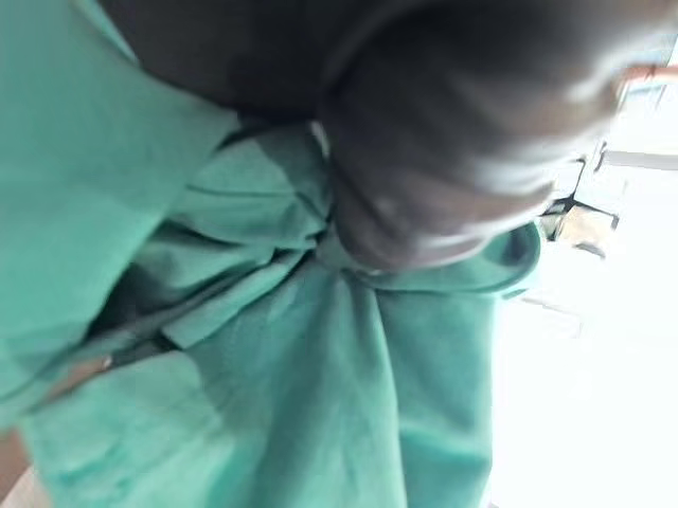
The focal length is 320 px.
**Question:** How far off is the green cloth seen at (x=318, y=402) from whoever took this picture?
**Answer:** 0.08 m

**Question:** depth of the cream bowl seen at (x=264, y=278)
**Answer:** Cream bowl not visible

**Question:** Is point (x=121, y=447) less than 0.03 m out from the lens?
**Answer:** No

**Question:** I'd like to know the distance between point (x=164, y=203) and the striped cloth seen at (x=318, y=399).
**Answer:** Not in the image

